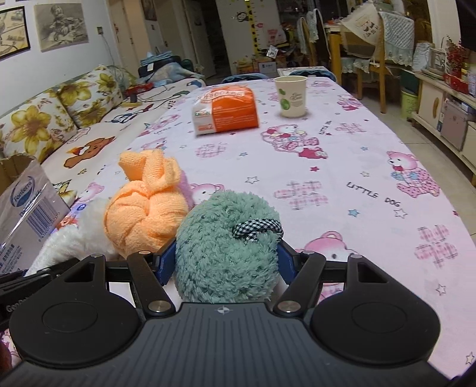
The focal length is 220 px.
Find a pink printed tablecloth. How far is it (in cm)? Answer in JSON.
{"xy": [357, 178], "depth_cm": 21.5}
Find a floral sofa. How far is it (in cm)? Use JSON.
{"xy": [59, 119], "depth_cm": 83.8}
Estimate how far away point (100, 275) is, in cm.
6.6
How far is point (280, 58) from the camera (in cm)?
305.4
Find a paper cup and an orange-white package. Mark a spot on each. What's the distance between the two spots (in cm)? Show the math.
Paper cup: pixel (291, 95), depth ≈ 35.7 cm
Orange-white package: pixel (226, 110), depth ≈ 35.2 cm
Difference across the image ≈ 12.2 cm
Depth difference = 35.7 − 35.2 = 0.5 cm
Distance = √(difference across the image² + depth difference²) = √(12.2² + 0.5²) = 12.2 cm
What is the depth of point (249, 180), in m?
0.251
